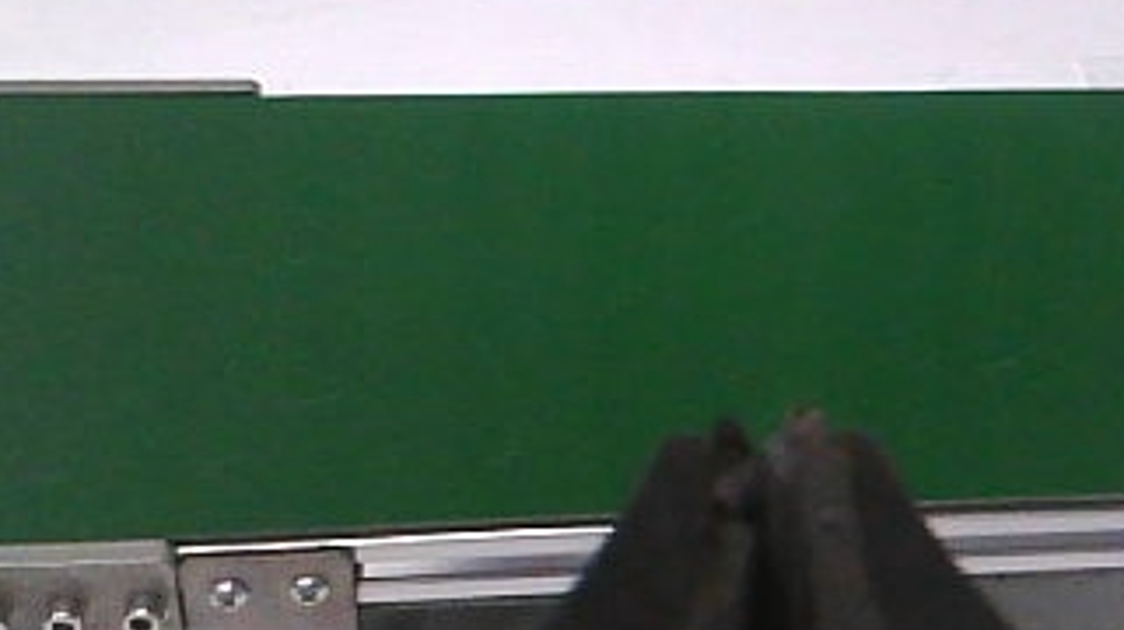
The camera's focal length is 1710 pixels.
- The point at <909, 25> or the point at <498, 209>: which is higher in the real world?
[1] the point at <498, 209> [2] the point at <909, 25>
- 1
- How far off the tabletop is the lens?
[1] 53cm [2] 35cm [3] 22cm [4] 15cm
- 2
